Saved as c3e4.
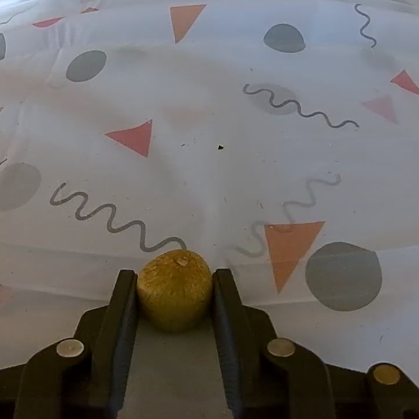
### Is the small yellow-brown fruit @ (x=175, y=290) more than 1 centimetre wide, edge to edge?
yes

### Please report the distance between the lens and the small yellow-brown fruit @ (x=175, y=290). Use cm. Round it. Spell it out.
eleven centimetres

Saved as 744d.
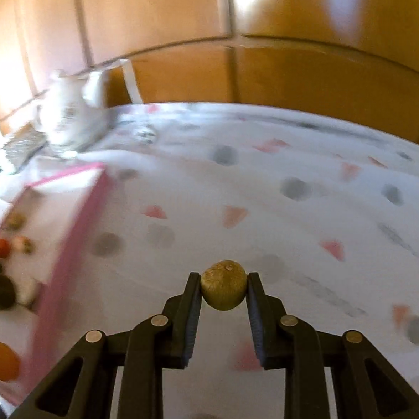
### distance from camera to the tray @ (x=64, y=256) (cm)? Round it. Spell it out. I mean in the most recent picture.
sixteen centimetres

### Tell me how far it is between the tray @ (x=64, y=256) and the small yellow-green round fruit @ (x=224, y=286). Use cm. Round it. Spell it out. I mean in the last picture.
sixteen centimetres

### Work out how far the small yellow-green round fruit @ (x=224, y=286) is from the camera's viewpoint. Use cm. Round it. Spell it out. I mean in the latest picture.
ten centimetres

